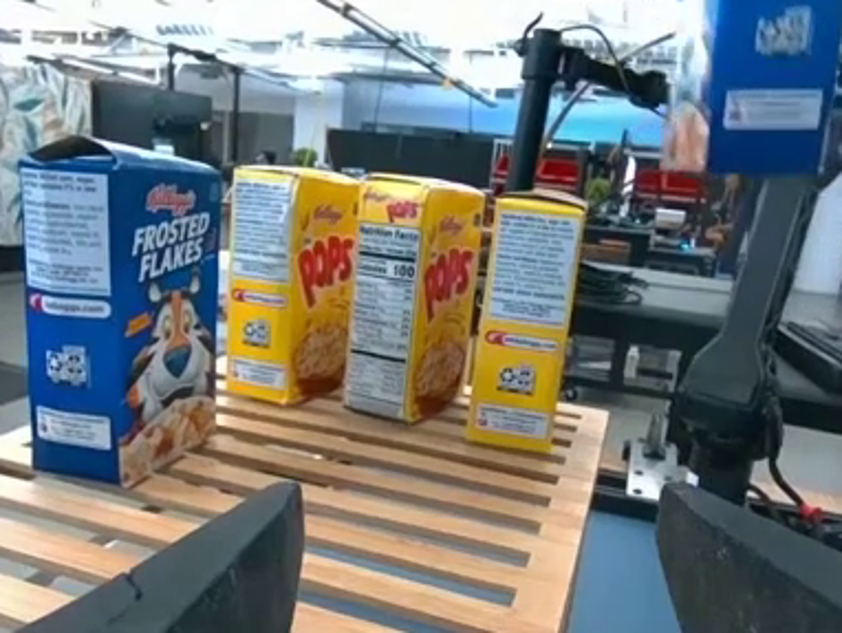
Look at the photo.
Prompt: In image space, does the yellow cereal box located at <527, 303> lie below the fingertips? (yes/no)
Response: No.

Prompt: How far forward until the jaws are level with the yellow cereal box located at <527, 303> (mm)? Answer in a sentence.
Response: The yellow cereal box located at <527, 303> lies ahead of the gripper tips, along the gripper axis, by 234 mm.

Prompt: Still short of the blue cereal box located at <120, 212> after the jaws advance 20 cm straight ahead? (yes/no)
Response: no

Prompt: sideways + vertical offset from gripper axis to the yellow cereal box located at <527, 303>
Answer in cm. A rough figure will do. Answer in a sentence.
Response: The in-plane displacement from the gripper axis to the yellow cereal box located at <527, 303> amounts to 4 cm right and 2 cm down.

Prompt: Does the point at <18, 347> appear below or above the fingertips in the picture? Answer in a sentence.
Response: The point at <18, 347> appears above the fingertips in the picture.

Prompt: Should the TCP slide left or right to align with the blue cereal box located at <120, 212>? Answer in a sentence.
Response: In this image, the blue cereal box located at <120, 212> sits on the gripper's left.

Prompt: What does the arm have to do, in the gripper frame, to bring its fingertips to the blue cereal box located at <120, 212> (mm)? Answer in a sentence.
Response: In the end effector's own frame, reaching the blue cereal box located at <120, 212> takes a move of 114 mm left, 29 mm up and 155 mm forward.

